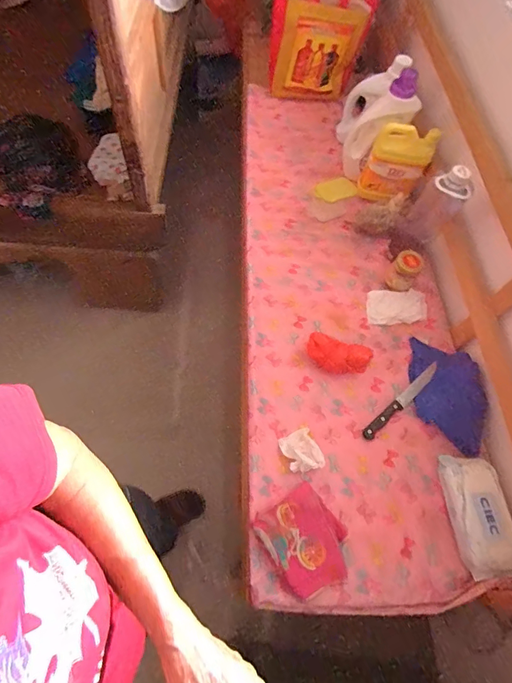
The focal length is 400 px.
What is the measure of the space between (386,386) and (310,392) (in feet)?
0.580

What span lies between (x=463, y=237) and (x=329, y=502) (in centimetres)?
64.7

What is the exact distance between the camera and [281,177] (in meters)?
1.208

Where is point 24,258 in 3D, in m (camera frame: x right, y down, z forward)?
(-0.678, -0.246, 1.122)

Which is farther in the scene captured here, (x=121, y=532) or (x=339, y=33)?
(x=339, y=33)

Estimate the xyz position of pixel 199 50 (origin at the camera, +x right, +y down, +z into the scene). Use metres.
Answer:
(-0.247, -1.279, 1.671)

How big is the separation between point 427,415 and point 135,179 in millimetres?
852

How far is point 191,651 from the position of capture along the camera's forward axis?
0.322m

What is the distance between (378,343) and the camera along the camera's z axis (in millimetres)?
946

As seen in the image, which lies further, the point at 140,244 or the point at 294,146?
the point at 294,146

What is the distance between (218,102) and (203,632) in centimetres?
186.6

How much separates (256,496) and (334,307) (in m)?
0.473

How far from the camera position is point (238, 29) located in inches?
67.34

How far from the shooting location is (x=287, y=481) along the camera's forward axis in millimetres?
788

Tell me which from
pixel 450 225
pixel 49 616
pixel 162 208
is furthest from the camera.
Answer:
pixel 162 208

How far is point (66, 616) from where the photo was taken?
27.6 cm

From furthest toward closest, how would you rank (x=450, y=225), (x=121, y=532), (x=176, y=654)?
(x=450, y=225)
(x=121, y=532)
(x=176, y=654)

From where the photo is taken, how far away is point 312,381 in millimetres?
877

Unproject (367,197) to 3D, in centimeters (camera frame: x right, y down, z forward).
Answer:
(30.4, -39.8, 109.8)

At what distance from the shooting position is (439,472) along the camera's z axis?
0.819m

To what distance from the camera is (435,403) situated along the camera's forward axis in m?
0.887

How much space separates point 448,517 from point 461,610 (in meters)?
0.184

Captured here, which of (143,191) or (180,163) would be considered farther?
(180,163)
